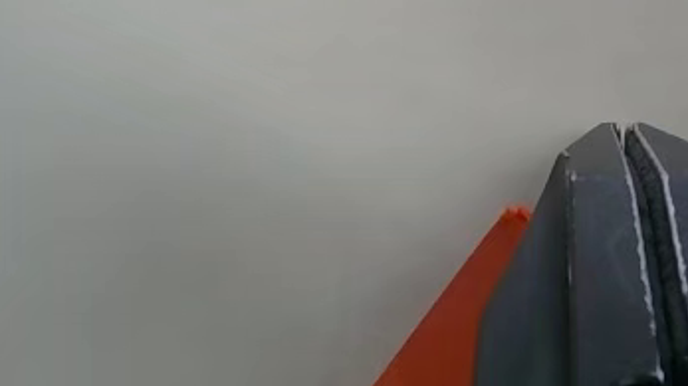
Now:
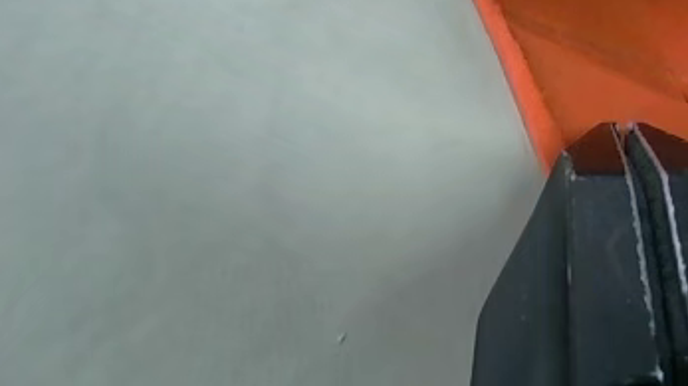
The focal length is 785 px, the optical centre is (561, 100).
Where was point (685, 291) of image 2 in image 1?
on the gripper
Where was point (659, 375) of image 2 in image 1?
on the gripper
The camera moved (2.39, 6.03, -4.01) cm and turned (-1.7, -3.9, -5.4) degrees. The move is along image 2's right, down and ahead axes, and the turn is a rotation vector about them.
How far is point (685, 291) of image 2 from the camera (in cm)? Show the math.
Match in image 1: it moves with the camera, so can't triangulate
Depth ≈ 6.3 cm
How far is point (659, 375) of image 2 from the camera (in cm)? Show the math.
Match in image 1: it moves with the camera, so can't triangulate
Depth ≈ 5.8 cm
